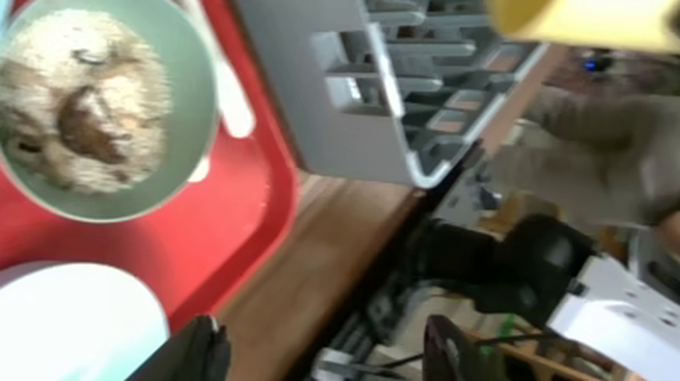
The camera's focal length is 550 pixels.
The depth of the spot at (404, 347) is 547 millimeters.
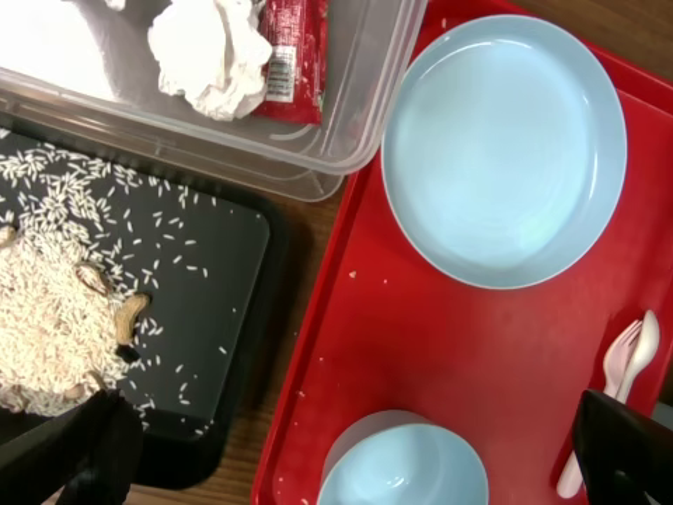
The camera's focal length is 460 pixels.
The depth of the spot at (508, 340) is 346 millimeters.
